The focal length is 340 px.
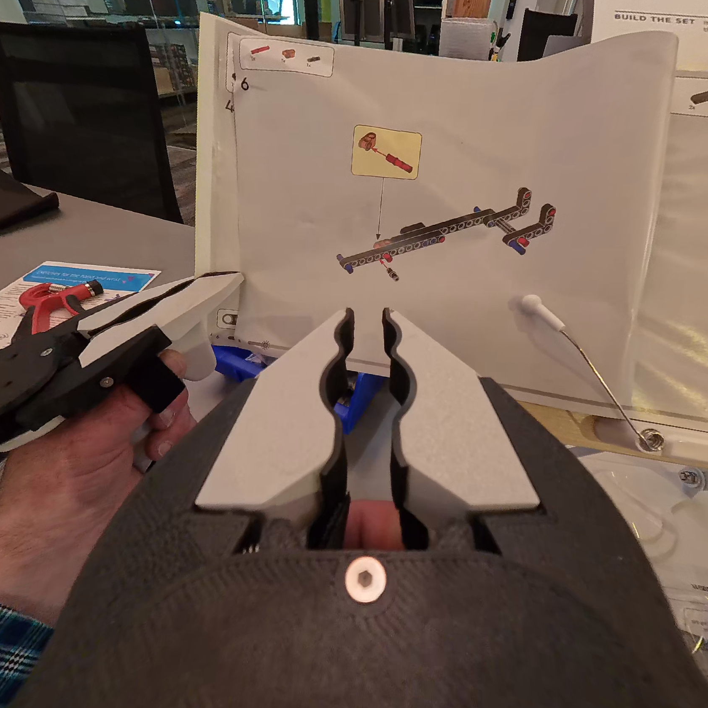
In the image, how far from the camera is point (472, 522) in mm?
62

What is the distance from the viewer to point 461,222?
0.198 m

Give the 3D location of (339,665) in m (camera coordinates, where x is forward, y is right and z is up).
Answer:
(0.043, -0.002, -0.038)

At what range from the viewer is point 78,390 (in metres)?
0.175

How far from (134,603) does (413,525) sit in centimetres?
25.7

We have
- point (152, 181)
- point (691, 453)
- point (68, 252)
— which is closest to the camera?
point (691, 453)

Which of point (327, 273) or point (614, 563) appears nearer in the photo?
point (614, 563)

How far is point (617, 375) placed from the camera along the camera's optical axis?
16.6 cm

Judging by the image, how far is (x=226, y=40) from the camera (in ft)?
0.642

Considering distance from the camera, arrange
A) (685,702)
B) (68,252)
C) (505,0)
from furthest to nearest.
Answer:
(505,0) → (68,252) → (685,702)

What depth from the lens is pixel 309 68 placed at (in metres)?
0.196

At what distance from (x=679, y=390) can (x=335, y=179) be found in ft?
0.739

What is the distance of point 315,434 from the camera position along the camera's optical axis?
0.256 feet

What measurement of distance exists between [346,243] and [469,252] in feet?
0.251

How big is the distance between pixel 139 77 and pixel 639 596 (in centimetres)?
108.2

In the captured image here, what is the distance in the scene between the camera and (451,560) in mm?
52

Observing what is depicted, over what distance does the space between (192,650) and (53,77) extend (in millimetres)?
1216

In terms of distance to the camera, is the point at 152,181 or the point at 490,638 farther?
the point at 152,181

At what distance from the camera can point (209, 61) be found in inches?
7.71

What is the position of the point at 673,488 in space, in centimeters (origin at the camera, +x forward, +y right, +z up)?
(31.8, 31.2, -13.0)

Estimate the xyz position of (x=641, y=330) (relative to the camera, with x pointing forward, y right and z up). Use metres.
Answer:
(0.174, 0.154, 0.013)

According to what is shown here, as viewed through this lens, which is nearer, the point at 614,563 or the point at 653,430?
the point at 614,563

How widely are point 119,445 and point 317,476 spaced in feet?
0.622
